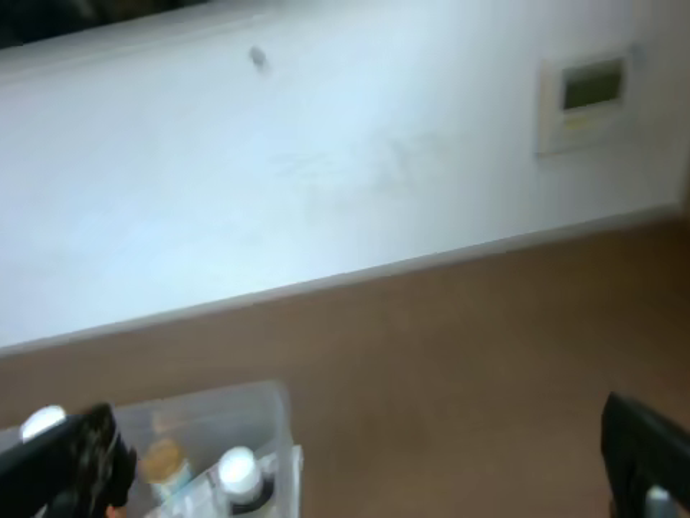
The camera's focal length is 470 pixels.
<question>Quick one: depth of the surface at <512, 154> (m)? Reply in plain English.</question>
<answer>Estimated at 0.67 meters.</answer>
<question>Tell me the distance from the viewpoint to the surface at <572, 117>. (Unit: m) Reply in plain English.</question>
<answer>Close to 0.64 meters.</answer>
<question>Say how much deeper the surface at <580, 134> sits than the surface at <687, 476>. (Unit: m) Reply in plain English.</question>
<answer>Looks like 0.60 meters.</answer>
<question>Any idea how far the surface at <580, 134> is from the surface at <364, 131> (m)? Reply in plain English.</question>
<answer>My estimate is 0.31 meters.</answer>
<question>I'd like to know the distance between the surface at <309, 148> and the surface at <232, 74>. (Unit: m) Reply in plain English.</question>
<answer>Straight line: 0.13 meters.</answer>
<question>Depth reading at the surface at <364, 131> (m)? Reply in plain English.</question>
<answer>It's about 0.62 meters away.</answer>
